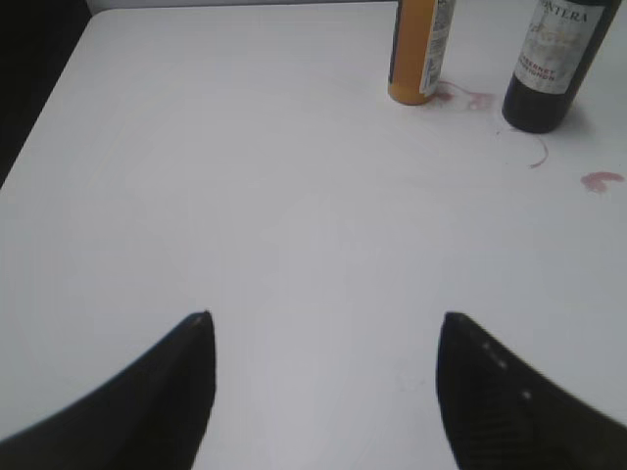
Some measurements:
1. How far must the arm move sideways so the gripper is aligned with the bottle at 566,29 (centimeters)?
19.4 cm to the right
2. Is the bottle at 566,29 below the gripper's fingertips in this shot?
no
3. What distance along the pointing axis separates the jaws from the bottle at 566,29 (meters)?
0.312 m
